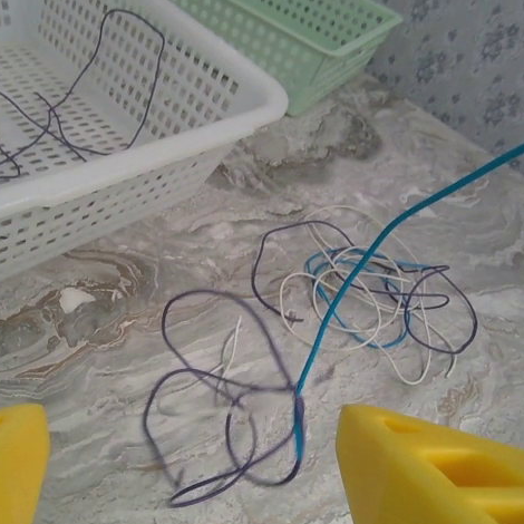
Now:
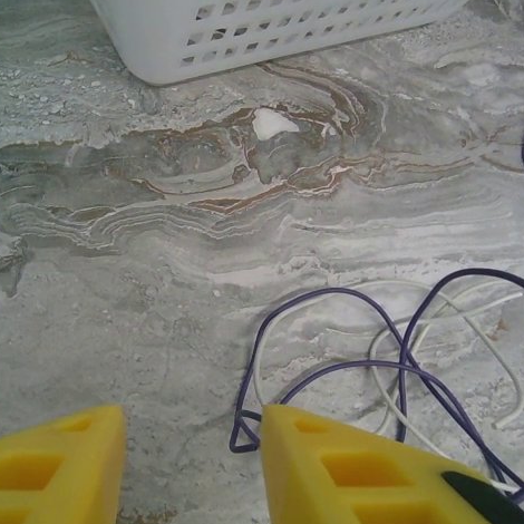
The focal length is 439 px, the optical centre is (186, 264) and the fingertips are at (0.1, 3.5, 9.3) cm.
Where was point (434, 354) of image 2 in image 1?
[204, 445]
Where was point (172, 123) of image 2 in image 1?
out of view
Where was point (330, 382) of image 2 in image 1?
[131, 487]
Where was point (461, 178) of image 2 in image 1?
[212, 311]
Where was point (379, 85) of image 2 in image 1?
[151, 252]
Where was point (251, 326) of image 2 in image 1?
[70, 460]
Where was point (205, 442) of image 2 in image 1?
out of view
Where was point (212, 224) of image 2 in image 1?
[34, 388]
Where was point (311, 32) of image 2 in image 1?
[95, 222]
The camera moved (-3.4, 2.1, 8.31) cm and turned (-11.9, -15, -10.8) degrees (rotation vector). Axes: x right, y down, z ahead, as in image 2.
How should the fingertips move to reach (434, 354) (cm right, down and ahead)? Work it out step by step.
In image 1: (204, 445)
Lens distortion: small
With the camera's turn undone = (204, 445) rotated by (11.9, 15, 10.8) degrees = (292, 361)
Shift in x = 292 - 434 = -142 px
Pixels from centre = 292 - 186 = 106 px
Depth = (focal length * move right - pixels from centre * move ahead) / shift = (439 * (-3.4) - 106 * 8.31) / (-142) = (-1492.6 - 880.86) / (-142) = -2373.46 / (-142) = 16.7 cm
Right of the camera ≈ 9.6 cm
Down from the camera ≈ 3.4 cm
Offset = (right, down, depth) - fingertips = (9.6, 3.4, 16.7) - (0.1, 3.5, 9.3) = (9.5, -0.1, 7.4) cm
Would closing now pinch that exact spot? no
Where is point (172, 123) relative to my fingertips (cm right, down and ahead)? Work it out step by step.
In image 1: out of view, so can't triangulate
Depth by eye ≈ 19.4 cm
Right of the camera = (x - centre x) * depth / focal length = (172 - 186) * 19.4 / 439 = -0.6 cm
Down from the camera = (y - centre y) * depth / focal length = (123 - 264) * 19.4 / 439 = -6.2 cm
Offset = (right, down, depth) - fingertips = (-0.6, -6.2, 19.4) - (0.1, 3.5, 9.3) = (-0.7, -9.7, 10.1) cm
Would closing now pinch that exact spot? no
